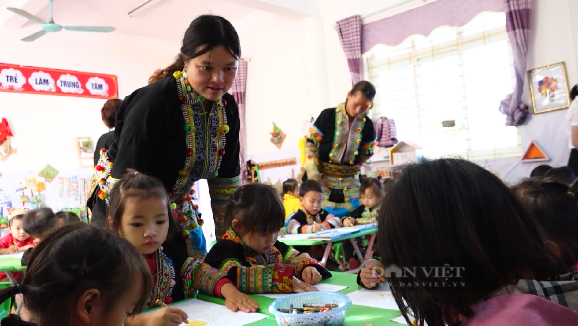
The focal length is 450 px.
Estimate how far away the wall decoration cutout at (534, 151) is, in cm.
413.7
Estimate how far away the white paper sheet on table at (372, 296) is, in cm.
128.7
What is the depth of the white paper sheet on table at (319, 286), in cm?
146.8
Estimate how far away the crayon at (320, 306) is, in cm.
115.0
